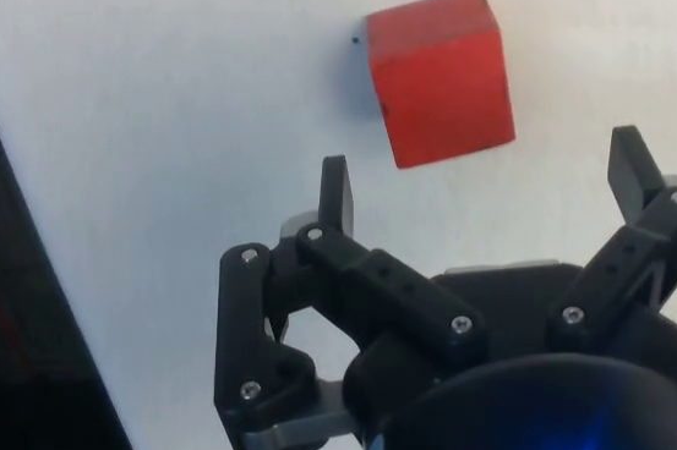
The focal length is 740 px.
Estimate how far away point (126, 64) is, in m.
0.33
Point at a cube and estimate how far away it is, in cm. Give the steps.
Position in the image: (437, 75)
Edges: (422, 0), (461, 155)
Span in pixels = sqrt((461 - 422)**2 + (155 - 0)**2) = 160 px
Physical span ~ 6.6 cm
Distance = focal length * physical span / span in pixels = 740 * 6.6 / 160 = 30.5 cm
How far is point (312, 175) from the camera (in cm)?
36.3
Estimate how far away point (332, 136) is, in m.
0.35
